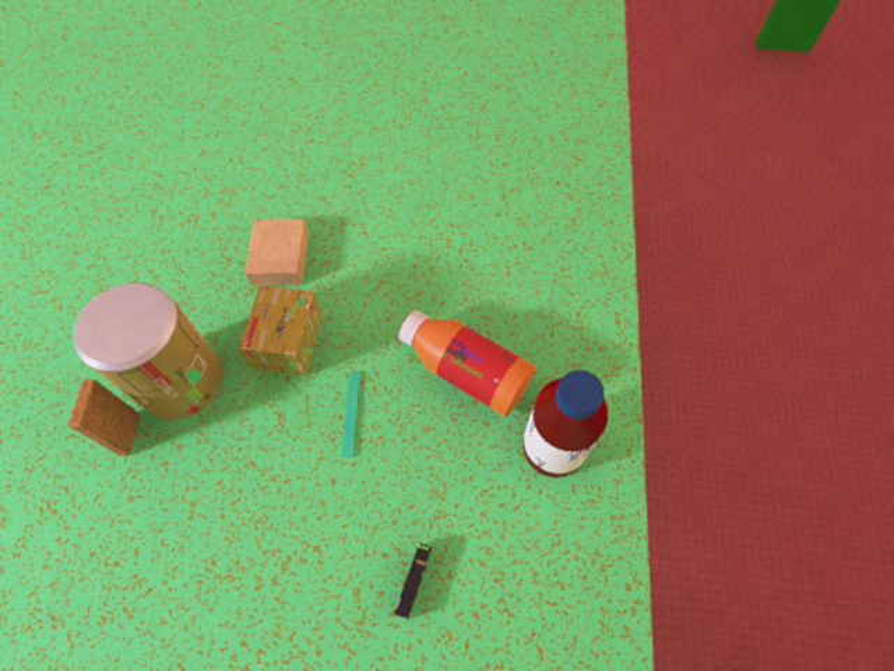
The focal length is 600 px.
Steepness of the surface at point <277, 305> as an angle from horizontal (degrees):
0
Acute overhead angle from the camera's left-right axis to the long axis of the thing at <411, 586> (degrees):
71
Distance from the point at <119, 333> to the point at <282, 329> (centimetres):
12.4
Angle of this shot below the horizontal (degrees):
62
